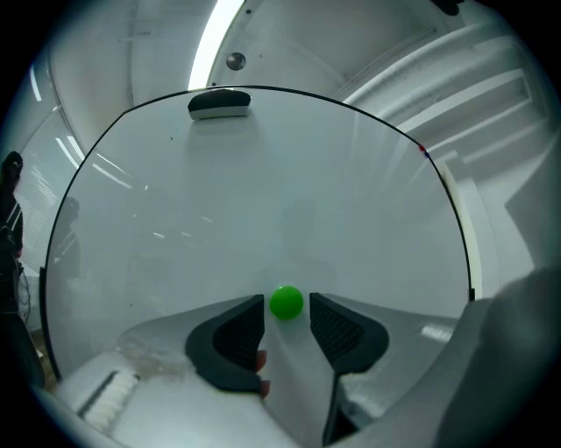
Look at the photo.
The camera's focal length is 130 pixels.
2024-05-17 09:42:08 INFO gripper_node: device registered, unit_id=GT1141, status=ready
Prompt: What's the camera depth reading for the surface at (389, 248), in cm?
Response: 14.2

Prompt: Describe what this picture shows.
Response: A fisheye view from a gripper shows its jaws in front of a large, glossy whiteboard-like surface, with a small round marker between the jaw tips and a dark-topped eraser-like block near the board's far edge.

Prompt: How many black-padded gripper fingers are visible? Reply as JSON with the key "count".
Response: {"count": 2}

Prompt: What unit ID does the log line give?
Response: GT1141

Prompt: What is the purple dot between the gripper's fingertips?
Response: The dot is green, not purple.

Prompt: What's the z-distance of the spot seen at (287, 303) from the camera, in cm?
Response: 10.2

